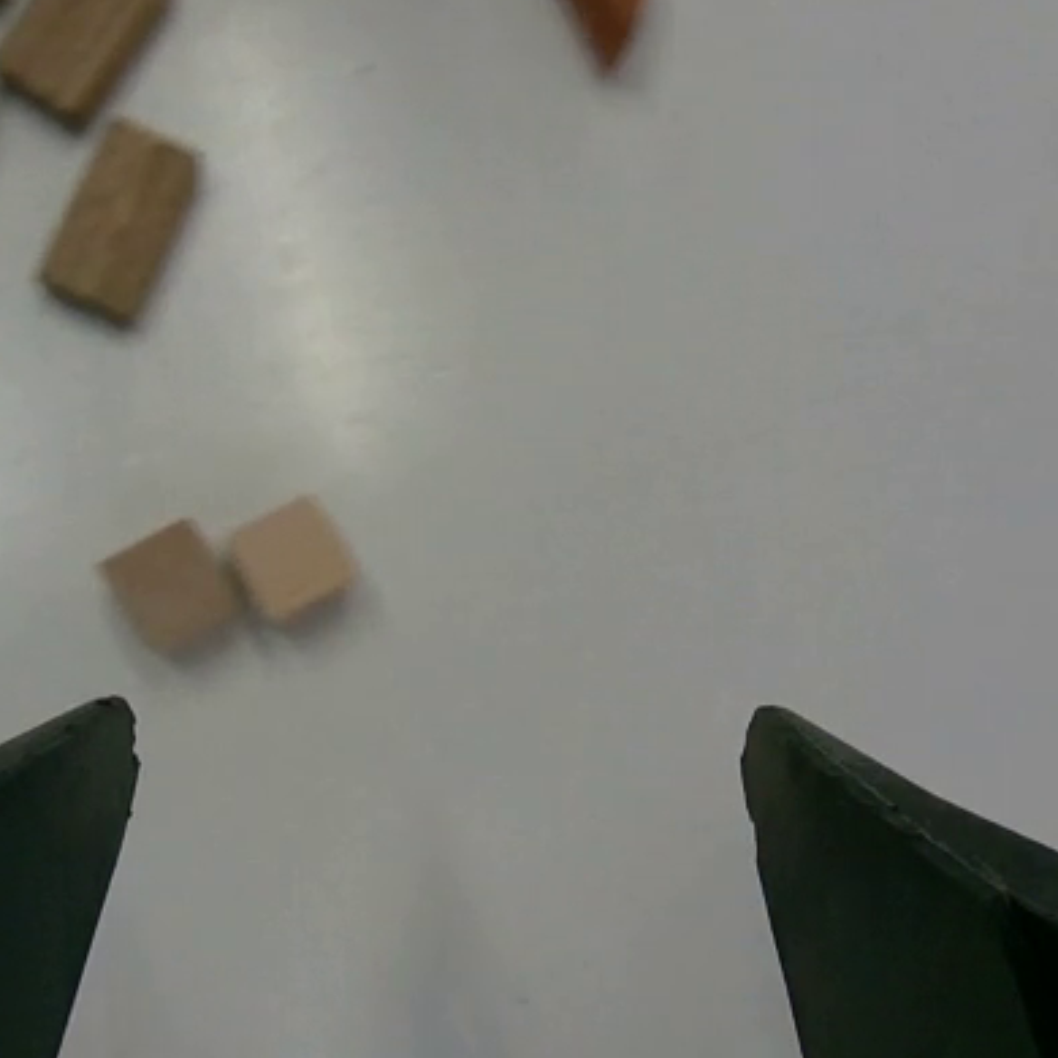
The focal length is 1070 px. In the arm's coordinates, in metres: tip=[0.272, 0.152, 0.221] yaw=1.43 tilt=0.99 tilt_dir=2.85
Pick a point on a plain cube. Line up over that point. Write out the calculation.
Plain cube: at (294, 562)
Where the gripper would land: (326, 709)
Gap right in the picture ≈ -0.013 m
Gap up in the picture ≈ 0.046 m
Picture right, in the arm's axes = (cos(yaw), sin(yaw)) = (cos(1.43), sin(1.43)) = (0.140, 0.990)
Picture up, in the arm's axes = (-sin(yaw), cos(yaw)) = (-0.990, 0.140)
Move = gap right · picture right + gap up · picture up = -0.013 · (0.140, 0.990) + 0.046 · (-0.990, 0.140) = (-0.047, -0.006) m
Goal = tip + move = (0.272, 0.152) + (-0.047, -0.006) = (0.225, 0.146) m
Distance to move = √((-0.047)² + (-0.006)²) = 0.047 m
Already lined up (within 0.02 m)? 0.047 ≥ 0.02, so no
